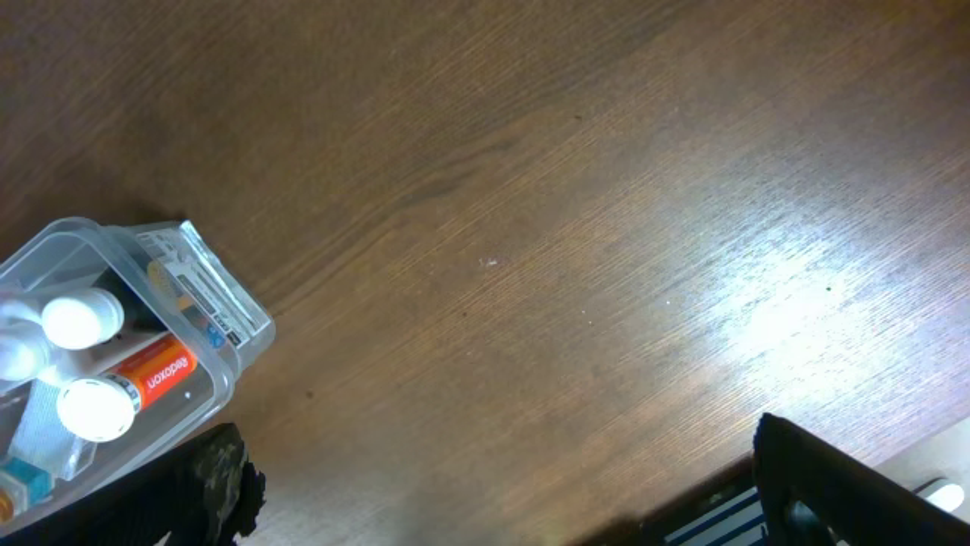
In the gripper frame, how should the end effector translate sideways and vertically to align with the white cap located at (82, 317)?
Left 20.7 cm, then down 5.6 cm.
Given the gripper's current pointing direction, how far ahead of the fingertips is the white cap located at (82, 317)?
14.6 cm.
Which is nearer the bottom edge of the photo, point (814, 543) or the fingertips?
Point (814, 543).
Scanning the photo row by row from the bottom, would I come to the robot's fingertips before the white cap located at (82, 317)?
Yes.
